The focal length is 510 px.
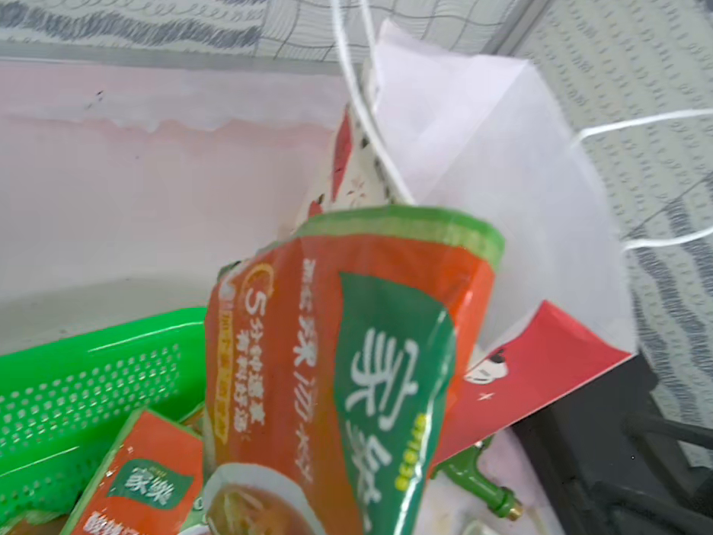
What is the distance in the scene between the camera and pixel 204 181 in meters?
0.53

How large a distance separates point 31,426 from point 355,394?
0.33 m

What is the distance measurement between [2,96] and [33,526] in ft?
1.17

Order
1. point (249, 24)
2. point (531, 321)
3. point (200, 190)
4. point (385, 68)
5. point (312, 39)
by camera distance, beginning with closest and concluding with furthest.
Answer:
point (531, 321) < point (385, 68) < point (200, 190) < point (249, 24) < point (312, 39)

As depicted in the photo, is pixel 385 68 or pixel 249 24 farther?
pixel 249 24

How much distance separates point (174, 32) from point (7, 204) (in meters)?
0.27

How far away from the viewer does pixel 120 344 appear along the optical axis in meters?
0.32

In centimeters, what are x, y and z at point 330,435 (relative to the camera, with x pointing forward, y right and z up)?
(8.9, -0.5, -2.8)

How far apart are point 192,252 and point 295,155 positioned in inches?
6.88

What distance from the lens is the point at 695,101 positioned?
2.040 ft

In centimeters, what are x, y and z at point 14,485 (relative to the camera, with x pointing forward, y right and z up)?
(33.6, -23.0, -13.9)

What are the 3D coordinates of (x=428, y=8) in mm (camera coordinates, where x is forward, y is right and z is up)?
(722, 97, 320)

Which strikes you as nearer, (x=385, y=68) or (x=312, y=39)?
(x=385, y=68)

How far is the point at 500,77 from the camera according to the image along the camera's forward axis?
0.35 metres

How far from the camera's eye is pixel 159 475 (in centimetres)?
31.9

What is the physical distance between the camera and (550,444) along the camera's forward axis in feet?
1.60

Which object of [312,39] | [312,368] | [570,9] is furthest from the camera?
[570,9]

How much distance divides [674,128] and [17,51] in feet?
2.41

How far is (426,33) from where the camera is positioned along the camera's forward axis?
2.489 feet

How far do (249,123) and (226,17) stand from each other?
0.378 feet

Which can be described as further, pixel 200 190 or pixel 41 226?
pixel 200 190

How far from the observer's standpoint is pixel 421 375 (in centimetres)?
7.4

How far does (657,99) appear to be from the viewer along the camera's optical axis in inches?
25.91
